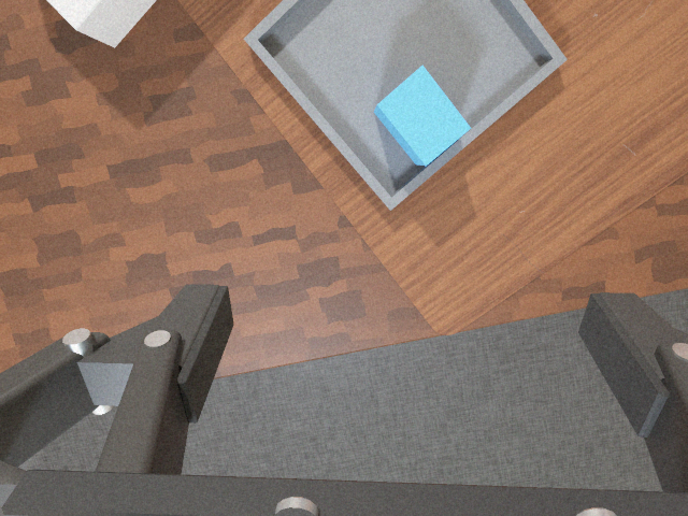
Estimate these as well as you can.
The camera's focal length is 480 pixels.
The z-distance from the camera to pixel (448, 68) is 13 inches.
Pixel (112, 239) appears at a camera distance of 14 inches.
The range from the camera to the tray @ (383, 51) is 13 inches.
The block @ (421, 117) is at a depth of 11 inches.
